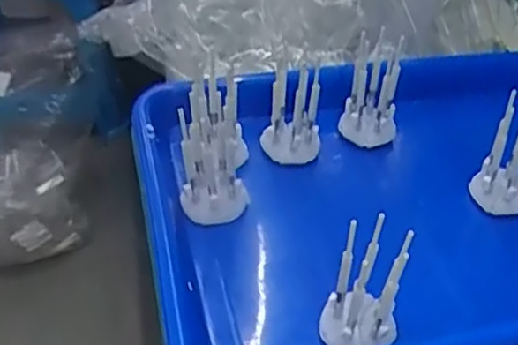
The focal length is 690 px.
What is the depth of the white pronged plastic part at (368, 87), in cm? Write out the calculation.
Endpoints: (382, 29), (352, 144)
Actual size ≈ 8.0 cm
Apparent size = √((382 − 352)² + (144 − 29)²) = 119 px
Depth = focal length × actual size / apparent size = 690 × 8.0 / 119 = 46.4 cm
